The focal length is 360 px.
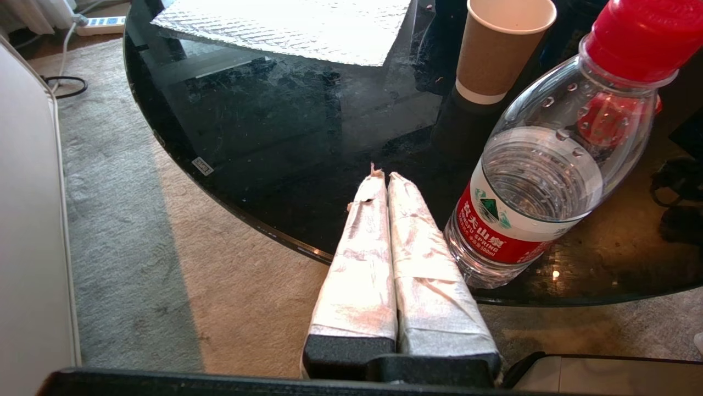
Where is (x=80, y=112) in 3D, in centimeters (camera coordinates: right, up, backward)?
(-76.2, 26.1, -99.0)

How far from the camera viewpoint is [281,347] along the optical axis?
67.8 centimetres

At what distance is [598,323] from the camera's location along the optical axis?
69.8 cm

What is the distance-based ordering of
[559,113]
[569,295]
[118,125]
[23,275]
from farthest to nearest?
[118,125]
[23,275]
[569,295]
[559,113]

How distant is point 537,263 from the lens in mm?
298

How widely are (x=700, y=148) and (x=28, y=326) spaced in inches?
32.22

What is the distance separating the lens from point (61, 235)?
0.61 meters

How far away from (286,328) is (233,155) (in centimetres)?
44.8

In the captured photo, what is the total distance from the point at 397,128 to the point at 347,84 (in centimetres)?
8.4

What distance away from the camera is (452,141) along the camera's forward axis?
363mm

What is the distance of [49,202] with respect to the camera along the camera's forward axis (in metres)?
0.62

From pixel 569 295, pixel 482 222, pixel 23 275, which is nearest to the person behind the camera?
pixel 482 222

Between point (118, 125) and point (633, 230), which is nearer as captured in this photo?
point (633, 230)

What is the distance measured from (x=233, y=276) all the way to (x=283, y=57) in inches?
19.27

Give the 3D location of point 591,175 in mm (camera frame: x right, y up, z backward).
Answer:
(108, 13, -158)

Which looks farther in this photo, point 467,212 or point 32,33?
point 32,33

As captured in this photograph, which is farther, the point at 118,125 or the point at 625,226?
the point at 118,125

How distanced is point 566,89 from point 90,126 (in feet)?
3.79

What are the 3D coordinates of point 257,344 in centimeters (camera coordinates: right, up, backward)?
(-18.1, -26.7, -68.2)

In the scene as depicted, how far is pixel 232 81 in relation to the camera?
1.335 feet

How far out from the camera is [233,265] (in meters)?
0.76

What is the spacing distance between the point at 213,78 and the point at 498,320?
658 mm

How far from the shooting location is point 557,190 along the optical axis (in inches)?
6.54
